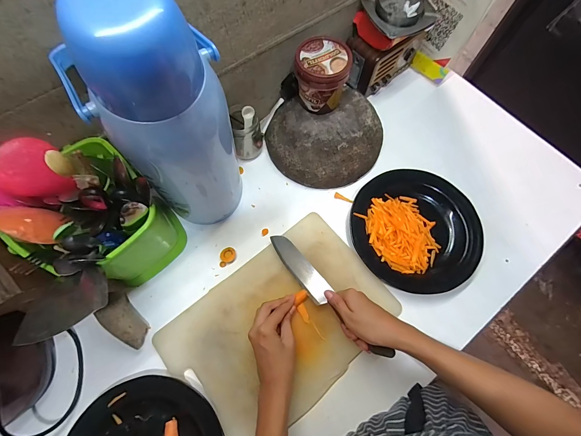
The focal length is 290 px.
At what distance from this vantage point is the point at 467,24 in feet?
1.923

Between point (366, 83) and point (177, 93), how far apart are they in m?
0.479

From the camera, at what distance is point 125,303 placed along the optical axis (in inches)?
18.21

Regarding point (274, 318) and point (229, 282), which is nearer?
point (274, 318)

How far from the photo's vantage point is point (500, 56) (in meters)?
1.338

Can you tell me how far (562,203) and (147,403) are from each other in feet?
2.698

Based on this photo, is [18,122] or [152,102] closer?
[152,102]

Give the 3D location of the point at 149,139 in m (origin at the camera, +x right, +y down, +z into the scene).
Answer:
(-0.136, -0.076, 0.278)

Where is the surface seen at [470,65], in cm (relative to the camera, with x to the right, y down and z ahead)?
(96.7, -82.0, 154.6)

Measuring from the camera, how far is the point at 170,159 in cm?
32.1

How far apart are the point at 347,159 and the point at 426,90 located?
293 millimetres

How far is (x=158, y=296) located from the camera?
498 mm

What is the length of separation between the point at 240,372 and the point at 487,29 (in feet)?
6.225

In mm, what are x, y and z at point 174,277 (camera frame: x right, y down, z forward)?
(-204, 104, 508)

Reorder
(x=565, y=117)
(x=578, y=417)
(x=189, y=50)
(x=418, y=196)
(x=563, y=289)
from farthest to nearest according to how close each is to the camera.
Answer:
(x=563, y=289) → (x=565, y=117) → (x=418, y=196) → (x=578, y=417) → (x=189, y=50)

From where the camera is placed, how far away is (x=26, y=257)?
1.120 feet

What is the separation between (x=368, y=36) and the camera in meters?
0.567

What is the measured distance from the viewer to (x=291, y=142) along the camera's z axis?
53.8cm

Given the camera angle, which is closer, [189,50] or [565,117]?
[189,50]

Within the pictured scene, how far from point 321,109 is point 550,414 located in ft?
1.730

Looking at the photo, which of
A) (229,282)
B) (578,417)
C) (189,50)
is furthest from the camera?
(229,282)

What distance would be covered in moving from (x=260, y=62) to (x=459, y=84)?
1.598 ft

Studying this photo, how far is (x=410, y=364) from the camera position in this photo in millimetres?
459
